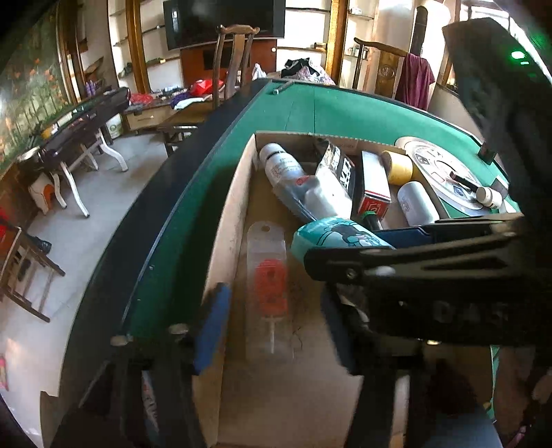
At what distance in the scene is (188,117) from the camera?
3.334ft

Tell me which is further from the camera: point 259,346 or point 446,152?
point 446,152

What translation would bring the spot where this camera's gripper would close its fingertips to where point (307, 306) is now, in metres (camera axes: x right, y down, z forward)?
(0.023, 0.018, 0.013)

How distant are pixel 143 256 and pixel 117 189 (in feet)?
5.524

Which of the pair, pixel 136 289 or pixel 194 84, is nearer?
pixel 136 289

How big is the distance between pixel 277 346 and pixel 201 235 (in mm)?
116

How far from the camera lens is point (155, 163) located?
4.981ft

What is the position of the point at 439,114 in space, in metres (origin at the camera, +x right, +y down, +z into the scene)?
(1.556, -1.113, 1.320)

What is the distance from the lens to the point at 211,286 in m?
0.120

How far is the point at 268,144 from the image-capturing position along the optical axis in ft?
0.726

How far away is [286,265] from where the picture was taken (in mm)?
162

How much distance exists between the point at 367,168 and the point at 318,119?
0.691 ft

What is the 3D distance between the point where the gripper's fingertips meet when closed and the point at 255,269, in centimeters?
2.6

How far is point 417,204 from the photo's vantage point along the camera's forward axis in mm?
174

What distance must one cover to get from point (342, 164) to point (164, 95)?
2596mm

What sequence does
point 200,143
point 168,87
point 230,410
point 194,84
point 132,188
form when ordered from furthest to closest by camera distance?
point 168,87 > point 194,84 > point 132,188 > point 200,143 > point 230,410

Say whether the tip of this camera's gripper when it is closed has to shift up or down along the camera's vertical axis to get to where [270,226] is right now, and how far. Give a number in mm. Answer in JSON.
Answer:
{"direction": "up", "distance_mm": 40}

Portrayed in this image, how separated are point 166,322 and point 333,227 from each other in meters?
0.137

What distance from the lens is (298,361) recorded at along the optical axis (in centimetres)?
11.9

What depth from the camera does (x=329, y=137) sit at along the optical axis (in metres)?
0.229

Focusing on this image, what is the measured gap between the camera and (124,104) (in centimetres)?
108.8

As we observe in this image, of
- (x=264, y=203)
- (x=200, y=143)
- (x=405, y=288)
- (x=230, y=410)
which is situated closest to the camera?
(x=405, y=288)

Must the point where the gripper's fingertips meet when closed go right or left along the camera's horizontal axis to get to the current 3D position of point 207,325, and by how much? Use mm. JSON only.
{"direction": "left", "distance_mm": 28}

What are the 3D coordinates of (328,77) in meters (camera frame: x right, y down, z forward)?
(0.491, -1.421, 1.525)

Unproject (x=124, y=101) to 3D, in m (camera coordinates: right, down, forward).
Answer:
(-1.140, -0.987, 1.067)

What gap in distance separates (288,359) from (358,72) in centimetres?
145.7
